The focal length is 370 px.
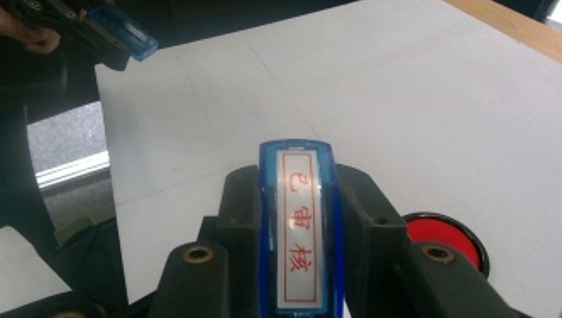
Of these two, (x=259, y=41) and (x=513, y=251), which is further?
(x=259, y=41)

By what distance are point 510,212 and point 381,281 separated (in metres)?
0.269

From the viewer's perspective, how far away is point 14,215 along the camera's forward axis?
41.3 centimetres

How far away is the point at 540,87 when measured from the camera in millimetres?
405

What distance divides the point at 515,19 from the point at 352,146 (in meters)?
0.357

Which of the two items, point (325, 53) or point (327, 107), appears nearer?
point (327, 107)

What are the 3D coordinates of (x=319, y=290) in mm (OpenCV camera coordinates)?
(9, 30, 84)

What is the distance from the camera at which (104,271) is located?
34.2 centimetres

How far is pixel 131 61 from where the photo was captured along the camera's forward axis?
481 millimetres

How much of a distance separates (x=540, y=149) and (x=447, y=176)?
9.4cm

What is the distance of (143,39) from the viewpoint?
0.913ft

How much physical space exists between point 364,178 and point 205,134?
29.6cm

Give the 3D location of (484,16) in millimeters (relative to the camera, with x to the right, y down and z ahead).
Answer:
(284, -200, 537)

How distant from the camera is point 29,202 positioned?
421mm

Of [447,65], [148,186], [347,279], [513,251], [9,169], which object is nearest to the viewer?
[347,279]

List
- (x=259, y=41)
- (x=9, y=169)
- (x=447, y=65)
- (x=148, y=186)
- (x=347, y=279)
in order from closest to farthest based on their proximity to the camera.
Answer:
(x=347, y=279) < (x=148, y=186) < (x=9, y=169) < (x=447, y=65) < (x=259, y=41)

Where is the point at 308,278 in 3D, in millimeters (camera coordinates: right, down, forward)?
(6, 28, 84)

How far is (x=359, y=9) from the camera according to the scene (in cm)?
54.9

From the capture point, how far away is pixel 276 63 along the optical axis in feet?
1.510

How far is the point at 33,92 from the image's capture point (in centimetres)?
32.6

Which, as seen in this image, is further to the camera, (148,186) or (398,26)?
(398,26)

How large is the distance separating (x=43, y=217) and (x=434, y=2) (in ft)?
2.009
